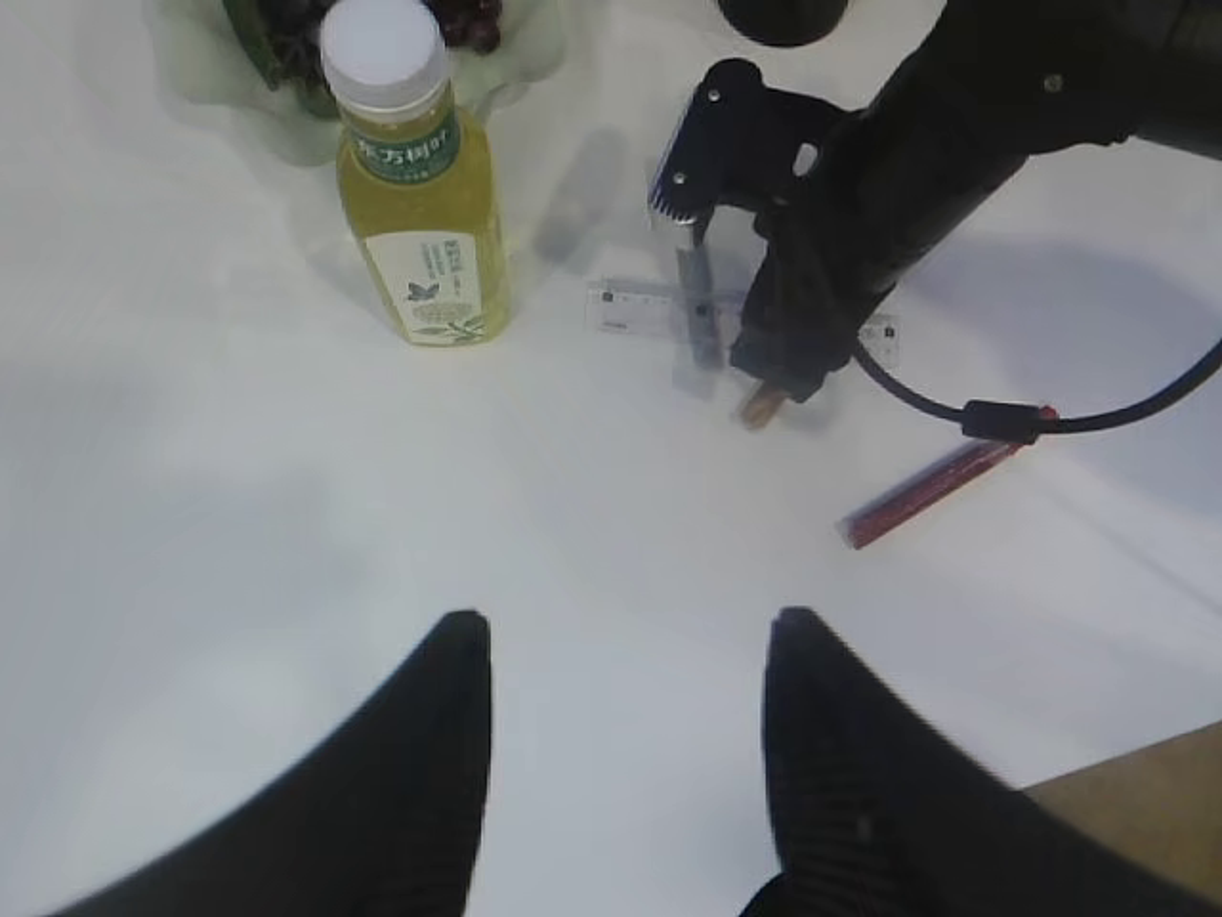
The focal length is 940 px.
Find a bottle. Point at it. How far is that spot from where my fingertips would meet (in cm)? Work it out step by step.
Where the fingertips would meet: at (629, 674), depth ≈ 12.0 cm
Bottle: at (417, 190), depth ≈ 35.8 cm
Ahead = object depth - fingertip depth = 35.8 - 12.0 = 23.8 cm
Right of the fingertips ≈ -7.6 cm
Down from the fingertips ≈ -12.2 cm
Total distance = √(ahead² + right² + down²) = √(23.8² + (-7.6)² + (-12.2)²) = 27.8 cm
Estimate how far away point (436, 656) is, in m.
0.103
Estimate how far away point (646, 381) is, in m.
0.495
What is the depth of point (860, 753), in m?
0.084
